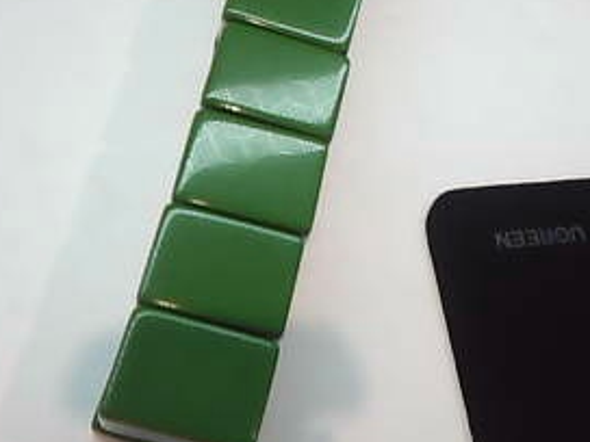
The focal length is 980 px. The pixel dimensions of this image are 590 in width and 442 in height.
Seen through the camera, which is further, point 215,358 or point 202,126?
point 202,126

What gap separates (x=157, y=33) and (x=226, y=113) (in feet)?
0.24

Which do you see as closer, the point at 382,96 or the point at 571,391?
the point at 571,391

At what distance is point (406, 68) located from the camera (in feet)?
1.25

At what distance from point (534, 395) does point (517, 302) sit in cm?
3.3

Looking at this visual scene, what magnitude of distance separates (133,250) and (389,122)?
0.11 m

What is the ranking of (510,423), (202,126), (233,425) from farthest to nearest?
(510,423), (202,126), (233,425)

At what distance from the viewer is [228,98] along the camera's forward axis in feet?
1.02

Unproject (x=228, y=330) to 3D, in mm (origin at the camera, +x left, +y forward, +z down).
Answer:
(19, 285, 31)

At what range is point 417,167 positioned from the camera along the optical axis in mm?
365

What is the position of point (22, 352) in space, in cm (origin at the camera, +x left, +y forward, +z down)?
(8.5, 31.8, 4.1)

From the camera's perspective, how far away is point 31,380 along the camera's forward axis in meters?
0.32

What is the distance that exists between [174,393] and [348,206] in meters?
0.11

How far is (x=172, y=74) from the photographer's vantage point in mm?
363

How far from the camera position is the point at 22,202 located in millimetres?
336

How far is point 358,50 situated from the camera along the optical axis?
38.1cm

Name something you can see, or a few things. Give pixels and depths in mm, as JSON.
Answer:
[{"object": "mahjong wall", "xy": [257, 148], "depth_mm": 307}]

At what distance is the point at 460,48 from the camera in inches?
15.31
